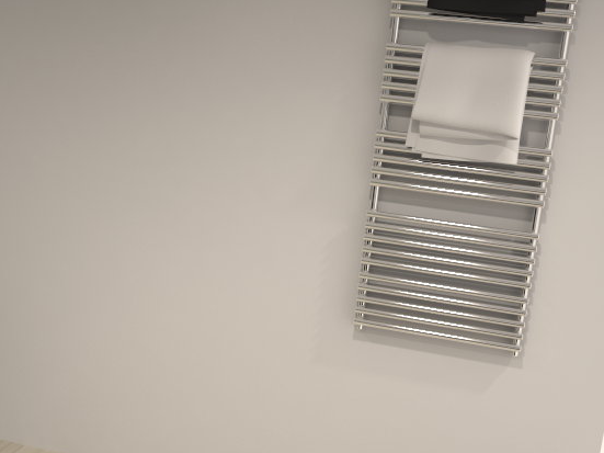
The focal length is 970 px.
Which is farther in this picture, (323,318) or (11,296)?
(11,296)

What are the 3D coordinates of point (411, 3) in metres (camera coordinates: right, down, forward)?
(0.29, -0.59, 2.63)

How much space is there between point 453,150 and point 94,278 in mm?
1191

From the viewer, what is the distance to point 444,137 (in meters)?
2.65

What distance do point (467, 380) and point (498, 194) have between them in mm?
552

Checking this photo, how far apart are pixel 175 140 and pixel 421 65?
2.52 ft

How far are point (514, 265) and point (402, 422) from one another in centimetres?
58

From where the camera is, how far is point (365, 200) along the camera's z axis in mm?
2800

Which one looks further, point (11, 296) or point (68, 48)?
point (11, 296)

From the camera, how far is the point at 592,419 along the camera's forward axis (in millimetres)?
2761

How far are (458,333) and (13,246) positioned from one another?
1429 millimetres

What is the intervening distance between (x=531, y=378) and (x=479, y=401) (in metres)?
0.16

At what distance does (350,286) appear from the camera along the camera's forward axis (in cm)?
285

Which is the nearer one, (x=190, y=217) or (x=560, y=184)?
(x=560, y=184)

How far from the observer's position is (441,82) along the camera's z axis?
2.60 meters

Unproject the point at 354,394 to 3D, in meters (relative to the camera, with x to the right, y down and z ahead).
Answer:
(0.16, 0.50, 2.91)

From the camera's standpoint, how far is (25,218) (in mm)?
3064

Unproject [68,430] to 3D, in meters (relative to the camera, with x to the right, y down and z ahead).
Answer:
(-0.77, 0.68, 3.17)

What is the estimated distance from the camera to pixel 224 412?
119 inches

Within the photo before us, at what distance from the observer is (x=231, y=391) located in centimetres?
300

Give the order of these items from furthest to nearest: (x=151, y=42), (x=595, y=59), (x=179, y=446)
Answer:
(x=179, y=446) → (x=151, y=42) → (x=595, y=59)

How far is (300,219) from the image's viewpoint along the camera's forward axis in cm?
285

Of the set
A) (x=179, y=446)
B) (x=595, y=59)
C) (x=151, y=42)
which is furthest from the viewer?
(x=179, y=446)
